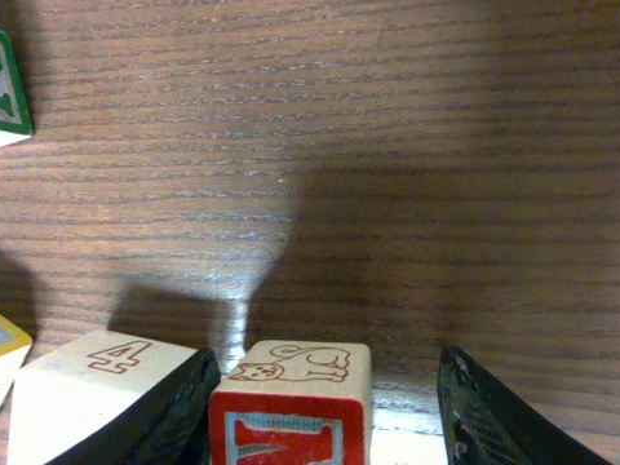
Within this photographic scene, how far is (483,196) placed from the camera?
0.321 ft

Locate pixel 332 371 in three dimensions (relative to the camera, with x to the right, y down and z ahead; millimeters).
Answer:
(5, 29, 88)

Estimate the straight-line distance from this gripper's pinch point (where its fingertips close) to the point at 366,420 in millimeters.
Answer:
19

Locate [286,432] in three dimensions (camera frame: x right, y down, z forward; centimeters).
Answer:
(-0.4, 3.7, 7.8)

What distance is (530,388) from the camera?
99 millimetres

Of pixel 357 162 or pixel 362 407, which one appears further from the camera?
pixel 357 162

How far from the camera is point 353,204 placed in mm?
103

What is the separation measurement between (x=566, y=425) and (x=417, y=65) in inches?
3.67

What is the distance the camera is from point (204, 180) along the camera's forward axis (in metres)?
0.110

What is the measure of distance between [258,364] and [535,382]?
6.6cm

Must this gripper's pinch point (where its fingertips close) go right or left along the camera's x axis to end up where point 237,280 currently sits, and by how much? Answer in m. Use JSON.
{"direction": "left", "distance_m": 0.021}

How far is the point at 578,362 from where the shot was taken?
97mm

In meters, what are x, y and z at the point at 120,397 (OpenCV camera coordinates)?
(-0.039, 0.034, 0.087)

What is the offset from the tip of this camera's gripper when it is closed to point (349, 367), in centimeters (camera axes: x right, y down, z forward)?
(0.6, -0.5, -0.5)

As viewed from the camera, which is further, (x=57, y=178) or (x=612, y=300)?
(x=57, y=178)

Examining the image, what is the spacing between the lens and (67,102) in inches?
4.51

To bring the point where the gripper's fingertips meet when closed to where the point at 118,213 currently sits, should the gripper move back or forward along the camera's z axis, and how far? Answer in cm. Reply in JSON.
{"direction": "forward", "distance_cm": 1.9}

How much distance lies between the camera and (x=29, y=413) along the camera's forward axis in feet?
0.293

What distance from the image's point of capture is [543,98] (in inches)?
3.71

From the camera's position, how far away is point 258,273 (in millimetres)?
109

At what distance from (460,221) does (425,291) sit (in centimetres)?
1.9

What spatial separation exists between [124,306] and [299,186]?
0.058 meters

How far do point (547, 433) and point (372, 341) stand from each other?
0.049m

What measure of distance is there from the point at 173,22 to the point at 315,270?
0.241ft
